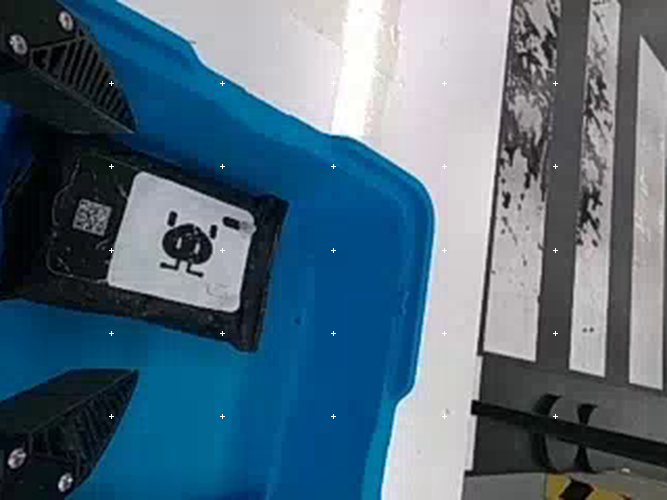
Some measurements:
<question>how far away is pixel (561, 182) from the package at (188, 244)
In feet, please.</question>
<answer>7.8</answer>
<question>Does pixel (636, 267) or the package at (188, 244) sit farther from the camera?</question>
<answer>pixel (636, 267)</answer>
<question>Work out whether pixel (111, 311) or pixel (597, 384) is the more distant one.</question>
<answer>pixel (597, 384)</answer>
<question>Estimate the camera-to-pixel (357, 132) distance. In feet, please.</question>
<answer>1.1</answer>
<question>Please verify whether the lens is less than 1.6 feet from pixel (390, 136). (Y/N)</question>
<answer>Y</answer>
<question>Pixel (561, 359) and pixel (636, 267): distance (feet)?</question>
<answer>3.6</answer>
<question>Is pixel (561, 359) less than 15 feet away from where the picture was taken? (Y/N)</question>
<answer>Y</answer>
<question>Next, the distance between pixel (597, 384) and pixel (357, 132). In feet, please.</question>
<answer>8.3</answer>
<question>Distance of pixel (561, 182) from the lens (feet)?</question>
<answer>7.4</answer>
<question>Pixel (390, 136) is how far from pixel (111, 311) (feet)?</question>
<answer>0.8</answer>
